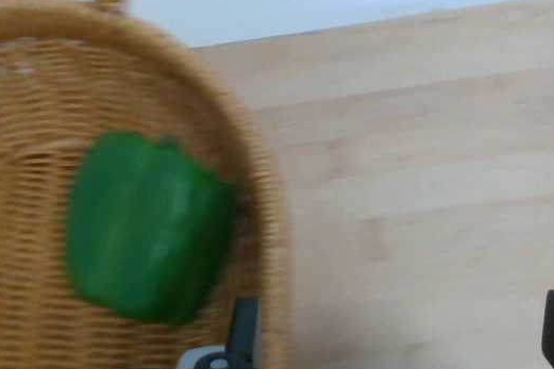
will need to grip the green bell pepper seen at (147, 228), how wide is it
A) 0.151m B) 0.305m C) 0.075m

C

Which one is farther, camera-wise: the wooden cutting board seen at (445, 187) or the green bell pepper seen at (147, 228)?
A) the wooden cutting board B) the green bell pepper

A

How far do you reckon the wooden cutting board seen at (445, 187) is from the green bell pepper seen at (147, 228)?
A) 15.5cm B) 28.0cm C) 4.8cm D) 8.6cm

A

